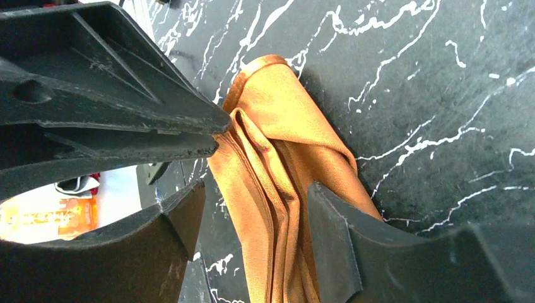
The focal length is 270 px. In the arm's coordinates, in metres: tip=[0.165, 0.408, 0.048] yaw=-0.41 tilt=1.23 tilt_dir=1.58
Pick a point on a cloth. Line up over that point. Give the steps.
Cloth: pixel (283, 151)
Going straight down, the gripper lands at: (263, 186)
Error right in the picture ≈ 0.009 m
Error up in the picture ≈ 0.020 m
Picture right, in the arm's axes = (cos(yaw), sin(yaw)) = (cos(-0.41), sin(-0.41)) = (0.917, -0.399)
Picture up, in the arm's axes = (-sin(yaw), cos(yaw)) = (0.399, 0.917)
Move = error right × picture right + error up × picture up = 0.009 × (0.917, -0.399) + 0.020 × (0.399, 0.917) = (0.016, 0.015) m
New position = tip + move = (0.165, 0.408) + (0.016, 0.015) = (0.181, 0.423) m
Length of the move = √(0.016² + 0.015²) = 0.022 m
Lined up before the move (within 0.02 m)? 0.022 ≥ 0.02, so no
